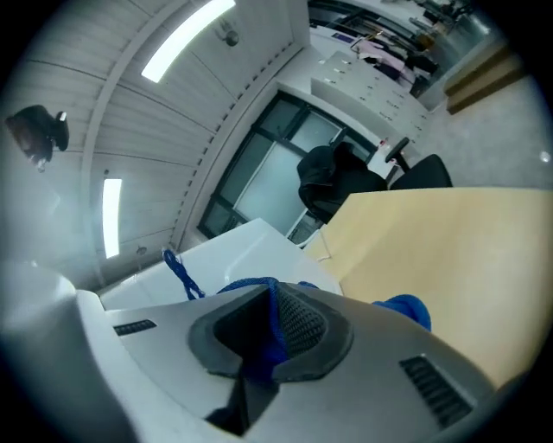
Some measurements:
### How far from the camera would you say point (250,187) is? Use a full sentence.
Relative to the camera, point (250,187) sits at a depth of 257 centimeters.

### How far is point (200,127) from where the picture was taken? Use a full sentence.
From the viewpoint of this photo, point (200,127) is 169 centimeters away.

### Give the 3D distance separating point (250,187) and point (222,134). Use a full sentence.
Measured in 3D, the distance from point (250,187) to point (222,134) is 114 centimeters.

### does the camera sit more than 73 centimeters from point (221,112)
yes

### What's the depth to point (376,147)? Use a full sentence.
The scene depth at point (376,147) is 176 centimeters.

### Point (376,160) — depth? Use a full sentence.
The distance from the camera to point (376,160) is 176 centimeters.

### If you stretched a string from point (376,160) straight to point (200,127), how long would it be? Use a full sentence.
Point (200,127) lies at a distance from point (376,160) of about 295 centimeters.

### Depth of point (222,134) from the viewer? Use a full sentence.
From the look of it, point (222,134) is 206 centimeters from the camera.

